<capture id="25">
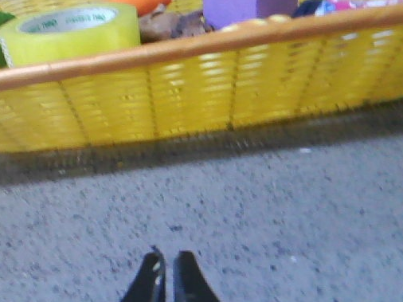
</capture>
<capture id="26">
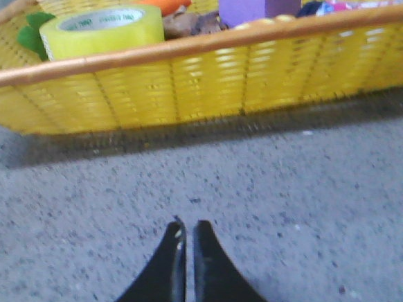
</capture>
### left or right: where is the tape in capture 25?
Left

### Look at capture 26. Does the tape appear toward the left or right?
Left

